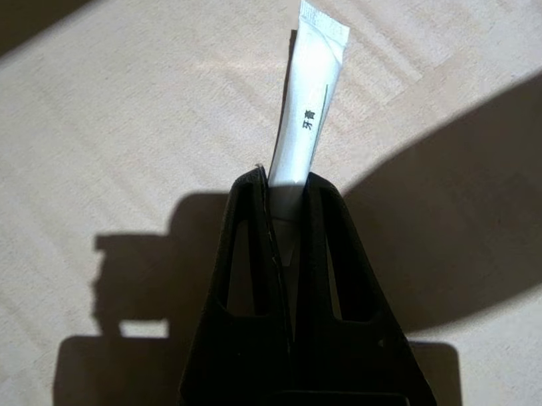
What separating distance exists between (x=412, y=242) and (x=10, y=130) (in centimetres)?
12.4

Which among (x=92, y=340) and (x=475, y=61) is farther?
(x=475, y=61)

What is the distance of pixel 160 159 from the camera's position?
0.415 feet

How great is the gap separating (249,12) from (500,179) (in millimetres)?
94

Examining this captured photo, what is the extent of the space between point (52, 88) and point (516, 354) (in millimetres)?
159

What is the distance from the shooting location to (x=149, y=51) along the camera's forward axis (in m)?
0.131

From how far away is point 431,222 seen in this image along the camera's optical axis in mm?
134

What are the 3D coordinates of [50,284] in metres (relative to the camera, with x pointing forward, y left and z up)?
(0.118, 0.062, -0.023)

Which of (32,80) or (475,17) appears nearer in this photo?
(32,80)

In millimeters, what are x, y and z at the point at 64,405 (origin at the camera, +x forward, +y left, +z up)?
(115, 57, -55)

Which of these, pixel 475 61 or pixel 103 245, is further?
pixel 475 61

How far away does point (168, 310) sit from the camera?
122 mm

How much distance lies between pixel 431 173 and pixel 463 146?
0.014 m

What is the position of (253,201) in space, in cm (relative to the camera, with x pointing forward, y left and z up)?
(11.2, 0.5, 0.0)

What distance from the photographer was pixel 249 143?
5.13 inches

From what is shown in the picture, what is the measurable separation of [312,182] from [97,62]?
0.244ft

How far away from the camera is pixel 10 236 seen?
0.118 metres

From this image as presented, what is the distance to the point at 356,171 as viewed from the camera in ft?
0.436

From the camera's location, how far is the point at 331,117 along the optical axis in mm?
135

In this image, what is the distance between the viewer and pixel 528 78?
0.145 metres
